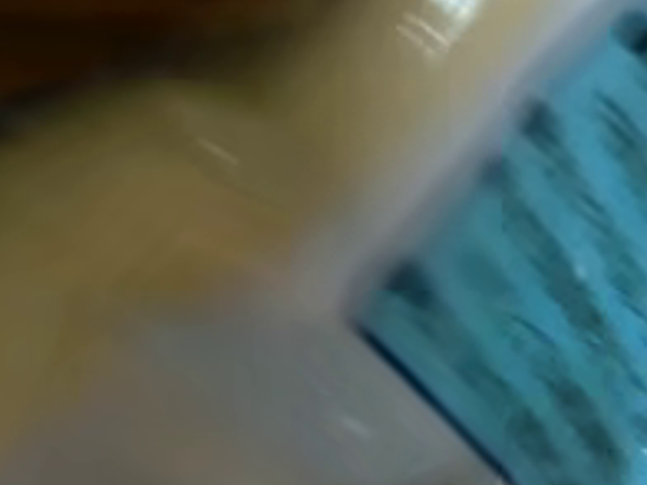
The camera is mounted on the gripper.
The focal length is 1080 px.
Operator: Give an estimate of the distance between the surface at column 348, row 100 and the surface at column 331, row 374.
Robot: about 2.8 cm
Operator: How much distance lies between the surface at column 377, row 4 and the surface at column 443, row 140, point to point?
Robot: about 1.4 cm
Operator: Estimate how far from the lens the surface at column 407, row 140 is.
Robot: about 10.2 cm
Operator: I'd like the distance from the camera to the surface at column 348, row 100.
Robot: about 10.0 cm
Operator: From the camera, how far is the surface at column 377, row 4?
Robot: about 9.7 cm
